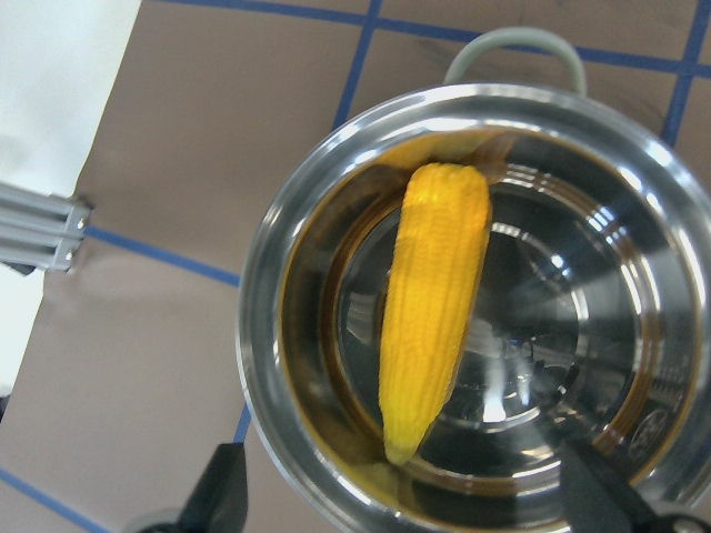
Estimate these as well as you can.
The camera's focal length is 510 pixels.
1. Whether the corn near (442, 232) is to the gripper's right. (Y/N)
Y
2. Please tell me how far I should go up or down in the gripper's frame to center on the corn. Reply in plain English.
Go 2.5 in up.
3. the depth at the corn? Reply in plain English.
About 11.0 in.
